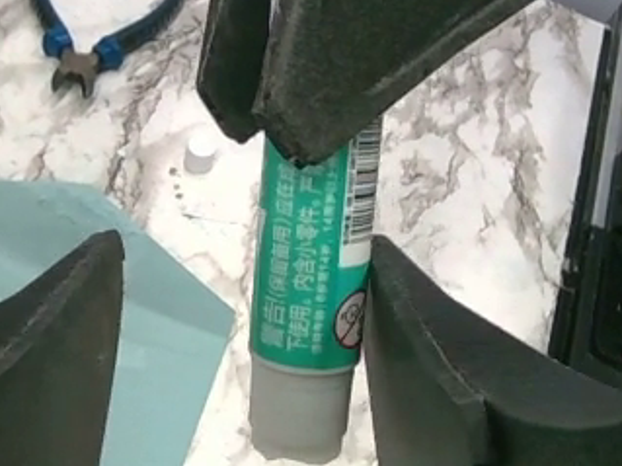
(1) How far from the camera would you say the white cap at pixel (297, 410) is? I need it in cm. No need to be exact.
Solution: 12
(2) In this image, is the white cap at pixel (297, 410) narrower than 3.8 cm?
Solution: yes
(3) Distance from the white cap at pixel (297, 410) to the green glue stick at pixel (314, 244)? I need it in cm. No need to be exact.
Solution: 3
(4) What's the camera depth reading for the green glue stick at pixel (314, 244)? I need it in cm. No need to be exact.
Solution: 12
